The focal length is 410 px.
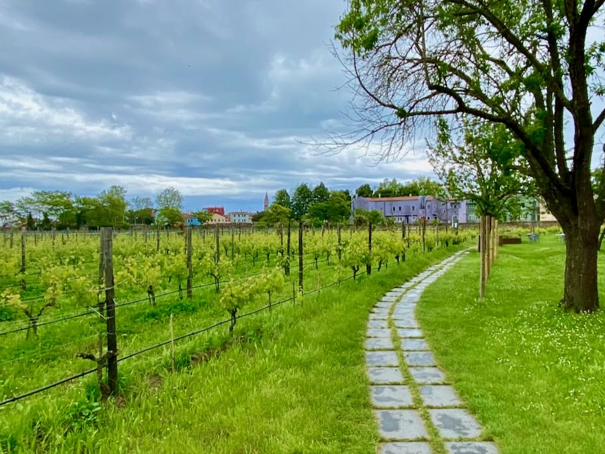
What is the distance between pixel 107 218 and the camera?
68.5m

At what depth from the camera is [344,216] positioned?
74.7 m

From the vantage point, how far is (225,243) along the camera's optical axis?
780 inches

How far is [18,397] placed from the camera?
10.1 ft

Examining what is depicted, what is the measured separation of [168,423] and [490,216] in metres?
10.2

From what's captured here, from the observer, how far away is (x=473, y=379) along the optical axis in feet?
13.1

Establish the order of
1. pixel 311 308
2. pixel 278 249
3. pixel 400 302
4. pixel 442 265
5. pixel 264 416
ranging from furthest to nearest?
1. pixel 278 249
2. pixel 442 265
3. pixel 400 302
4. pixel 311 308
5. pixel 264 416

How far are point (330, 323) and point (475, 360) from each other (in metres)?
2.07

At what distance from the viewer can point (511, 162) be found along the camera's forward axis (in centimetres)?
708

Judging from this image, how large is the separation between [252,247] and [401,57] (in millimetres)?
12458

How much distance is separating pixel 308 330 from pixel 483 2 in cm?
530

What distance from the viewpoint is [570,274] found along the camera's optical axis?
651 cm

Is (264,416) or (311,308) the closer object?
(264,416)

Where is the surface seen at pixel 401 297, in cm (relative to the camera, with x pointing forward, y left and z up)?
(879, -214, -153)

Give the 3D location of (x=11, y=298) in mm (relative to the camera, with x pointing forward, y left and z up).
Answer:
(5952, 4273, -1055)

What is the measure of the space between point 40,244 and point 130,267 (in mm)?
15633

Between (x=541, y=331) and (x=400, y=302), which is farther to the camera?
(x=400, y=302)

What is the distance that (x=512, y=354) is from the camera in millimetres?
4662

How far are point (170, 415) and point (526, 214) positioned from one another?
42.9 feet

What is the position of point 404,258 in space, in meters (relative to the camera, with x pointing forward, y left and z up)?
(15.03, -3.78, -1.17)

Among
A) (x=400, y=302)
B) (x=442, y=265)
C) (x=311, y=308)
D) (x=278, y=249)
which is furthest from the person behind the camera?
(x=278, y=249)

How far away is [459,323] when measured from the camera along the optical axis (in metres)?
6.28

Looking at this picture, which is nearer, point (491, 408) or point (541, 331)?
point (491, 408)
